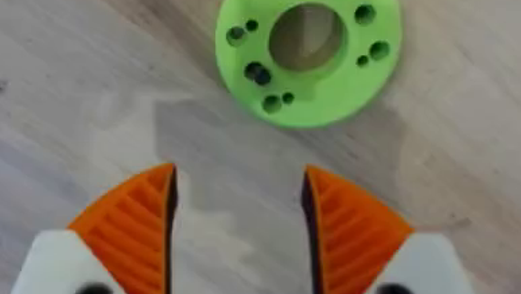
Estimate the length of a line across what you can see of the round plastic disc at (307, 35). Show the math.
Actual span ≈ 8.8 cm
Opposite edges: (216, 35), (401, 35)
Span in the image = 401 − 216 = 185 px
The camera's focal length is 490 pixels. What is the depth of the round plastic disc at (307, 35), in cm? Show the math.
Distance from the camera = focal length × actual span ÷ span in the image = 490 × 8.8 ÷ 185 = 23.3 cm
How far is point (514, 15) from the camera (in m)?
0.249
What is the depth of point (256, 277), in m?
0.325
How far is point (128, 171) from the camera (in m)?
0.290
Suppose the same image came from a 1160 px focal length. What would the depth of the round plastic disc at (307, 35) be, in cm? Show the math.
Distance from the camera = focal length × actual span ÷ span in the image = 1160 × 8.8 ÷ 185 = 55.2 cm
